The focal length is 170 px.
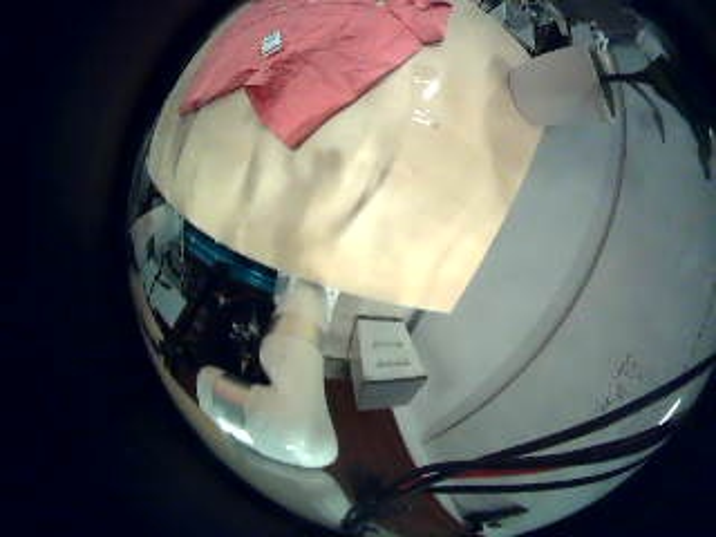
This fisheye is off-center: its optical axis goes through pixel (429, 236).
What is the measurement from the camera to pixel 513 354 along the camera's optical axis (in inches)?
24.07

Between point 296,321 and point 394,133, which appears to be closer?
point 296,321

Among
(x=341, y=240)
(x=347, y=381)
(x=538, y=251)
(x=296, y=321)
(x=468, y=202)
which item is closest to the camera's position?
(x=296, y=321)

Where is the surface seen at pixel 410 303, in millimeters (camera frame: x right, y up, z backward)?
(-44, -152, -365)

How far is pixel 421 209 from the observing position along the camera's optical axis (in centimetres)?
30.4

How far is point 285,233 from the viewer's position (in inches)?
8.68

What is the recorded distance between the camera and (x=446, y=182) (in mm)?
306

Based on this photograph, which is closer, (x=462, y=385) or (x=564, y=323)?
(x=564, y=323)

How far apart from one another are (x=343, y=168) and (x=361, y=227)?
0.324 ft

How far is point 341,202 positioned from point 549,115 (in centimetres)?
46.9

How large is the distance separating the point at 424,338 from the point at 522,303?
2.398ft

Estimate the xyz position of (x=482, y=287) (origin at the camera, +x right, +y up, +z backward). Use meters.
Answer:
(0.283, -0.276, -0.861)

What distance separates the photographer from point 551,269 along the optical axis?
617 mm

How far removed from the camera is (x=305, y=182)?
0.213 metres

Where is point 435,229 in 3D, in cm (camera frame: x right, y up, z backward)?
(1.1, 1.4, -32.9)

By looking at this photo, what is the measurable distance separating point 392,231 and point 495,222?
0.245 metres

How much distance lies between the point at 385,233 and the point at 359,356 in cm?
103.3

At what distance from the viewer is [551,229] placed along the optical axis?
662mm

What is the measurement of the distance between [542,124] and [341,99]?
17.54 inches

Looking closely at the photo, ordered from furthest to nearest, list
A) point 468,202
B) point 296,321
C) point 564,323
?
point 564,323 > point 468,202 > point 296,321

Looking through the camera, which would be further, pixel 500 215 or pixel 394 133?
pixel 500 215

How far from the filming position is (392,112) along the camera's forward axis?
0.230m

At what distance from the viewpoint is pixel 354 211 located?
259 millimetres
